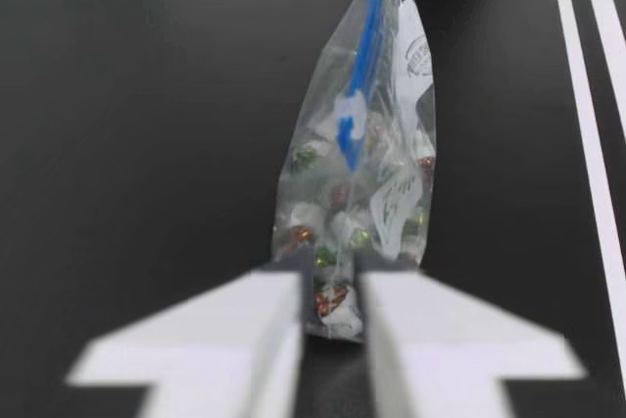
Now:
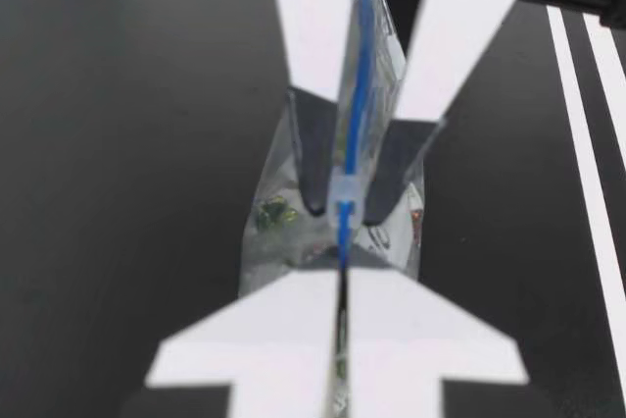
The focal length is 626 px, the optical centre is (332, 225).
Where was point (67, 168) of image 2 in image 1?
[118, 124]
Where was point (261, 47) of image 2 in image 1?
[289, 20]
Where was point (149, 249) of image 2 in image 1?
[193, 194]
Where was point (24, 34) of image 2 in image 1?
[73, 7]
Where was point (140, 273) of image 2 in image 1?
[186, 214]
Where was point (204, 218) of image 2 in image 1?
[241, 168]
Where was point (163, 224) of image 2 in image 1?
[205, 173]
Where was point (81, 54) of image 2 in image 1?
[126, 25]
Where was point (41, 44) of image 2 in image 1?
[90, 16]
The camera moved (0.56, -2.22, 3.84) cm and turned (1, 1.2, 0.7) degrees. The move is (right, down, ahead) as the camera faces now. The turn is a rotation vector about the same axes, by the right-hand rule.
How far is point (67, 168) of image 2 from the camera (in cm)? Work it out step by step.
Match in image 1: (118, 124)
Lens distortion: small
Without the rotation = (118, 124) rotated by (-1, -1.2, -0.7) degrees = (103, 137)
Shift in x = 103 - 67 = 36 px
Pixels from centre = 103 - 332 = -229 px
Depth = (focal length * move right - pixels from centre * move ahead) / shift = (626 * 0.56 - (-229) * 3.84) / 36 = (350.56 - (-879.36)) / 36 = 1229.92 / 36 = 34.2 cm
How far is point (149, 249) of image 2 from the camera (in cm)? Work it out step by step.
Match in image 1: (193, 194)
Lens distortion: small
Without the rotation = (193, 194) rotated by (-1, -1.2, -0.7) degrees = (179, 207)
Shift in y = 207 - 249 = -42 px
Pixels from centre = 207 - 225 = -18 px
Depth = (focal length * move down - pixels from centre * move ahead) / shift = (626 * (-2.22) - (-18) * 3.84) / (-42) = (-1389.72 - (-69.12)) / (-42) = -1320.6 / (-42) = 31.4 cm
